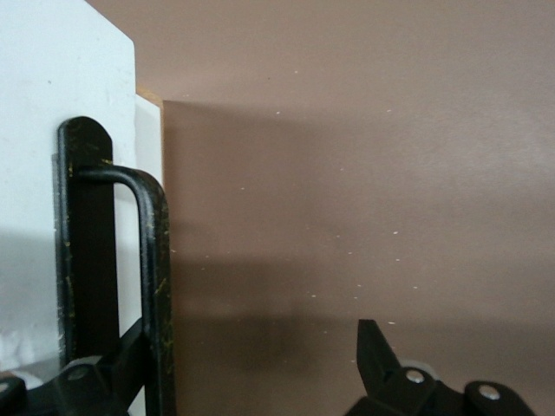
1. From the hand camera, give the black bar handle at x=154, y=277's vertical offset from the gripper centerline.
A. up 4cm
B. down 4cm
A
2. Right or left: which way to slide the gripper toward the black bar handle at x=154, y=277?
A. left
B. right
A
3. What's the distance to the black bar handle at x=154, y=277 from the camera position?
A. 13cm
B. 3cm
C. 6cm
A
